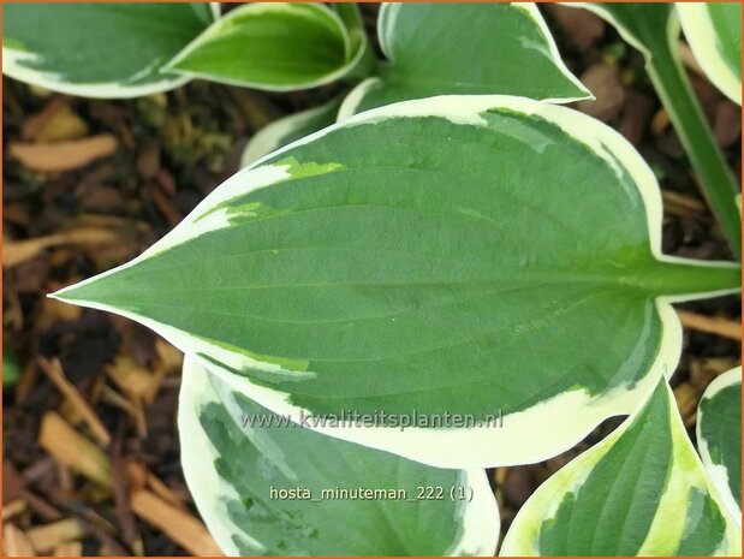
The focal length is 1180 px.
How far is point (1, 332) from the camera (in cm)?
33.3
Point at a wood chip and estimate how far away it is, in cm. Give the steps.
Pixel: (64, 153)
Edge pixels: (11, 156), (117, 146)
Apparent size = √((117 − 11)² + (156 − 146)²) = 106 px
Actual size ≈ 3.1 cm
Distance = focal length × actual size / apparent size = 1180 × 3.1 / 106 = 34.5 cm
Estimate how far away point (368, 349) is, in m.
0.242
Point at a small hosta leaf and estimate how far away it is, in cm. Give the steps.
Pixel: (289, 130)
Edge pixels: (240, 158), (340, 103)
Apparent size = √((340 − 240)² + (158 − 103)²) = 114 px
Actual size ≈ 3.0 cm
Distance = focal length × actual size / apparent size = 1180 × 3.0 / 114 = 31.1 cm
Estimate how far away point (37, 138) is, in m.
0.341
